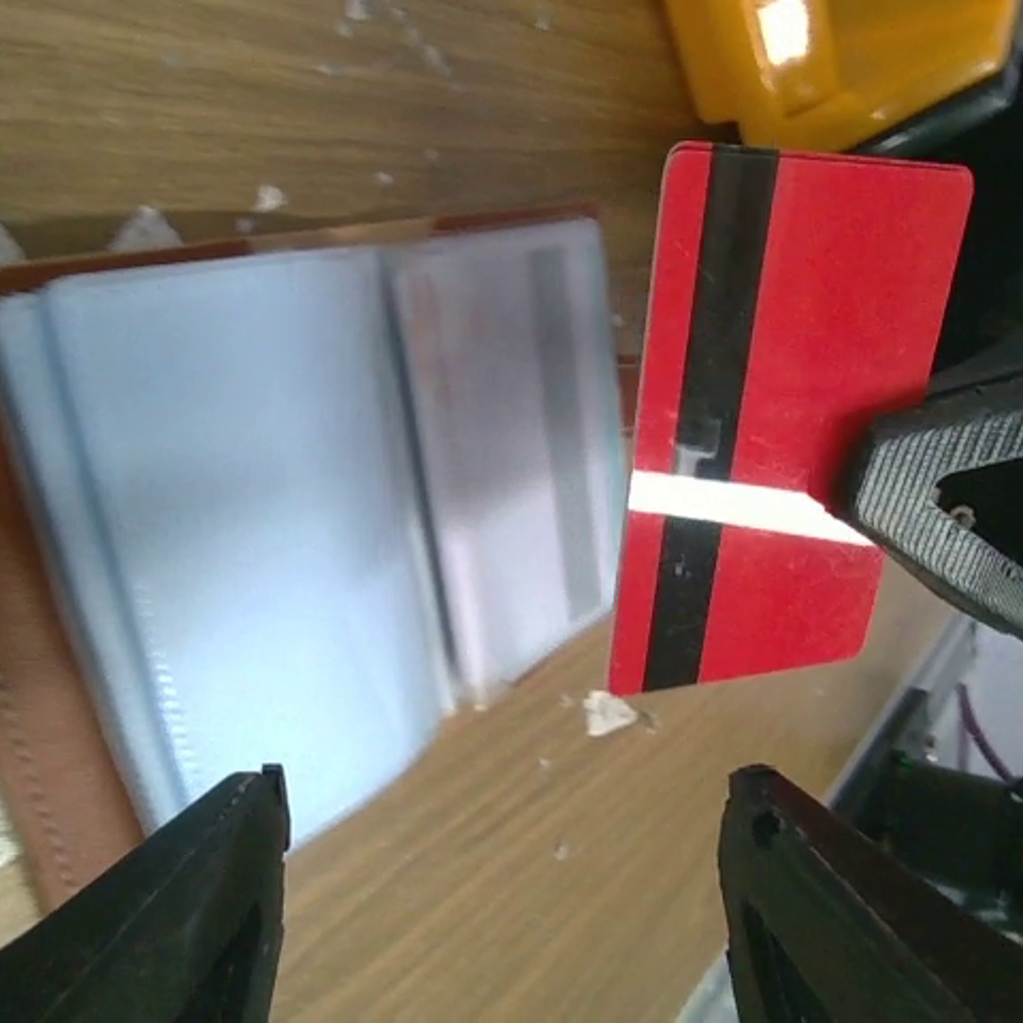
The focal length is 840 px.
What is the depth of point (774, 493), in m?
0.136
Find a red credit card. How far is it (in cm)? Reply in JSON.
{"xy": [804, 267], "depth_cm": 12.3}
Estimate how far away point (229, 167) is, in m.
0.134
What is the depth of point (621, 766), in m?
0.249
